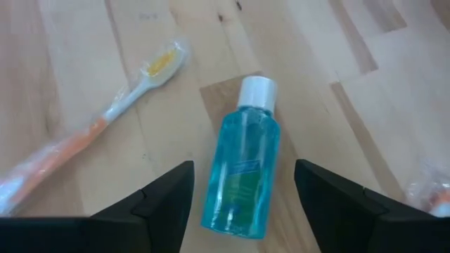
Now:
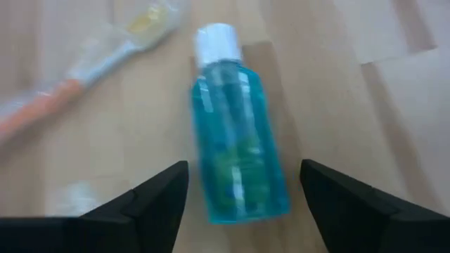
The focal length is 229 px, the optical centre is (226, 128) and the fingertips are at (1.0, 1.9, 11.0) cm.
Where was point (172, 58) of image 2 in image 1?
[184, 91]
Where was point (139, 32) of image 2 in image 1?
[156, 72]
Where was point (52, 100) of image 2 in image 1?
[85, 137]
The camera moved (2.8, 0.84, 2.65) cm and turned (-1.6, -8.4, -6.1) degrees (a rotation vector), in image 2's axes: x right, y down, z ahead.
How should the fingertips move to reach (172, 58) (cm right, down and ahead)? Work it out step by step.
Same point in image 1: (184, 91)
Lens distortion: small
With the camera's turn undone = (184, 91) rotated by (1.6, 8.4, 6.1) degrees = (222, 83)
Shift in x = 222 − 172 = 50 px
Pixels from centre = 222 − 226 = -4 px
Depth = (focal length × move right − pixels from centre × move ahead) / shift = (229 × 2.8 − (-4) × 2.65) / 50 = (641.2 − (-10.6)) / 50 = 651.8 / 50 = 13.0 cm
Right of the camera = (x − centre x) × depth / focal length = (172 − 226) × 13.0 / 229 = -3.1 cm
Down from the camera = (y − centre y) × depth / focal length = (58 − 128) × 13.0 / 229 = -4.0 cm
From the fingertips = (right, down, depth) − fingertips = (-3.1, -4.0, 13.0) − (1.0, 1.9, 11.0) = (-4.1, -5.9, 2.0) cm
Between the fingers? no
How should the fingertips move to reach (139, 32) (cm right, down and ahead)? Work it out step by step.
Same point in image 1: (156, 72)
Lens distortion: small
With the camera's turn undone = (156, 72) rotated by (1.6, 8.4, 6.1) degrees = (197, 62)
Shift in x = 197 − 139 = 58 px
Pixels from centre = 197 − 226 = -29 px
Depth = (focal length × move right − pixels from centre × move ahead) / shift = (229 × 2.8 − (-29) × 2.65) / 58 = (641.2 − (-76.85)) / 58 = 718.05 / 58 = 12.4 cm
Right of the camera = (x − centre x) × depth / focal length = (139 − 226) × 12.4 / 229 = -4.7 cm
Down from the camera = (y − centre y) × depth / focal length = (32 − 128) × 12.4 / 229 = -5.2 cm
From the fingertips = (right, down, depth) − fingertips = (-4.7, -5.2, 12.4) − (1.0, 1.9, 11.0) = (-5.7, -7.1, 1.4) cm
Between the fingers? no
